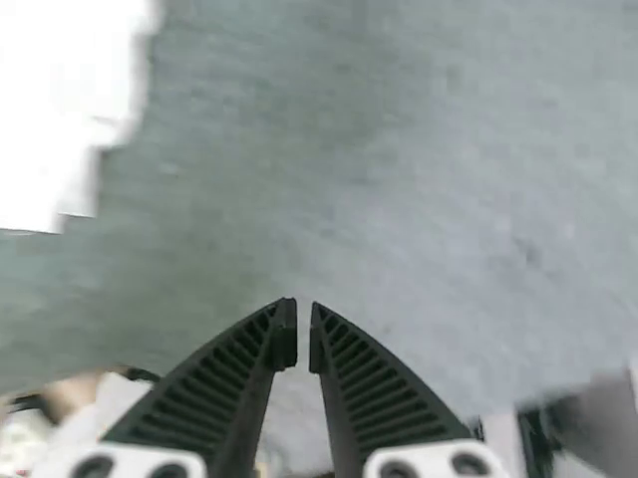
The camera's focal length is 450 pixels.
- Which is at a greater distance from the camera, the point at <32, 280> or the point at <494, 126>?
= point at <494, 126>
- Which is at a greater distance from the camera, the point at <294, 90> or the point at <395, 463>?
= point at <294, 90>
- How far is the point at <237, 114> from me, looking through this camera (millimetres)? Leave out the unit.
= 249
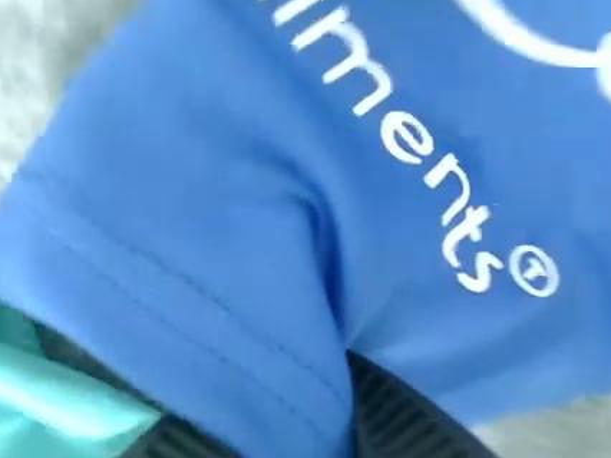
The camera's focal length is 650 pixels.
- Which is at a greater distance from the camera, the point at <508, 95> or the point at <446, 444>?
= point at <508, 95>
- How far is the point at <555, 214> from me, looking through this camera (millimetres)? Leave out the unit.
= 156
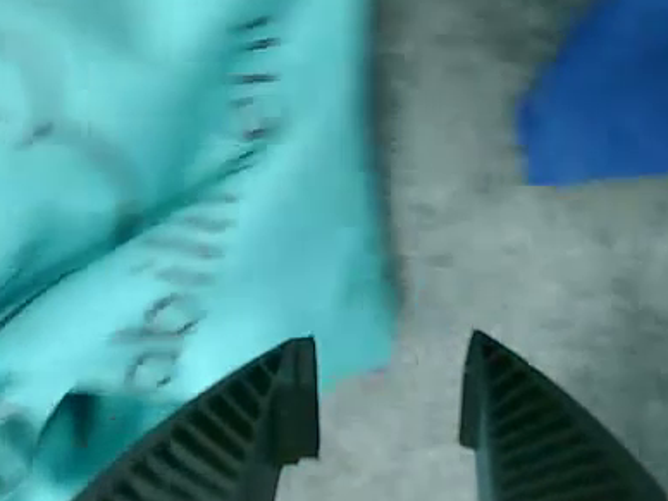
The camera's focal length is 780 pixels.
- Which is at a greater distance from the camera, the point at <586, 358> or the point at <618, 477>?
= point at <586, 358>
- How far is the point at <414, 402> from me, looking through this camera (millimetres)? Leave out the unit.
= 231
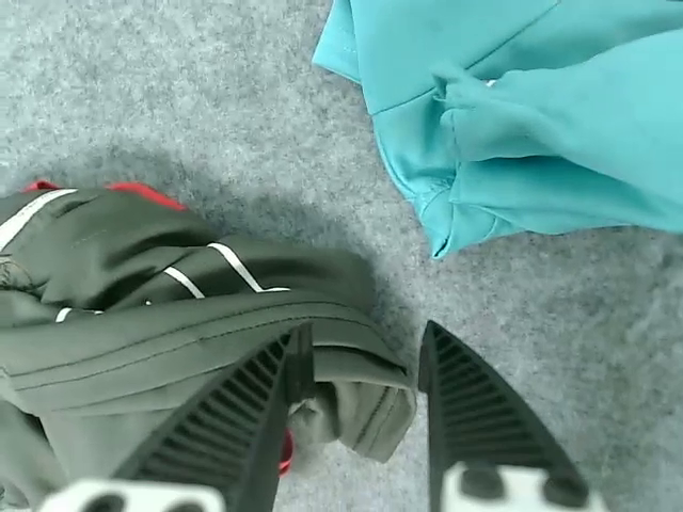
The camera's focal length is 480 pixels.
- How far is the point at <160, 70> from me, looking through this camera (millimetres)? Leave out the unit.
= 227
